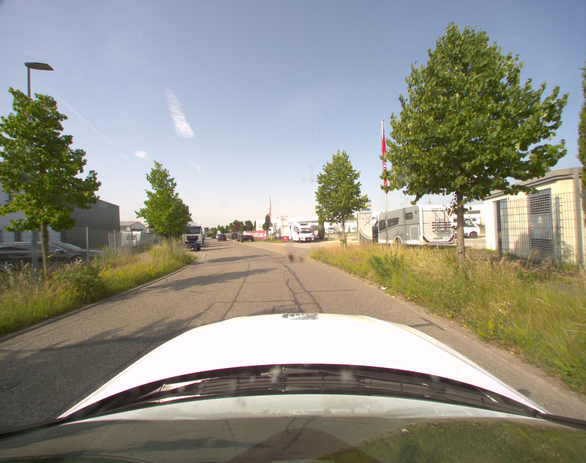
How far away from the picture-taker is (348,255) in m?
9.49

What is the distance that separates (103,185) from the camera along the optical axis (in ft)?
20.2

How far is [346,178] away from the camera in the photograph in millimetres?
10918

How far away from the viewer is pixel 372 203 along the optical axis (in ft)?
57.8

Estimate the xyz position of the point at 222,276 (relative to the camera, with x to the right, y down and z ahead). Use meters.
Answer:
(-2.89, 1.75, 8.50)

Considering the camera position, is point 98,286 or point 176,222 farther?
point 176,222

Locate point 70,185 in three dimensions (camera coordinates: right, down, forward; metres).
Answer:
(-6.00, -1.17, 5.81)

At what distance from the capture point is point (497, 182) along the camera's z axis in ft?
14.2

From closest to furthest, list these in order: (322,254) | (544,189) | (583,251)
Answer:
(583,251), (544,189), (322,254)

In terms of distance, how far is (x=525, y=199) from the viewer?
6398mm

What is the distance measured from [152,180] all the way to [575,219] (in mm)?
16900

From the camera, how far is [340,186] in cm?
1184

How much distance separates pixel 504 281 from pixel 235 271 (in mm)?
8374

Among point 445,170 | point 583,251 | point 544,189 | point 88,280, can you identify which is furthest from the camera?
point 544,189

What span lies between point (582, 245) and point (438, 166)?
5515 mm

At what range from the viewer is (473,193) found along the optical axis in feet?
13.4

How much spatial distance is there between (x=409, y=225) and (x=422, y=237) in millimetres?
1696

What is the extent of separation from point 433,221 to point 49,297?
52.8 feet

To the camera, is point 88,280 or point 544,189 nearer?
point 88,280

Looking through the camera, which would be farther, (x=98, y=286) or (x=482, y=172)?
(x=98, y=286)

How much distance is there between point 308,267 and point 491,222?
28.6ft

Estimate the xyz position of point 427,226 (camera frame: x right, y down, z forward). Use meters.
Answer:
(7.79, -0.23, 13.10)

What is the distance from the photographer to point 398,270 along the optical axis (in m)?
5.80
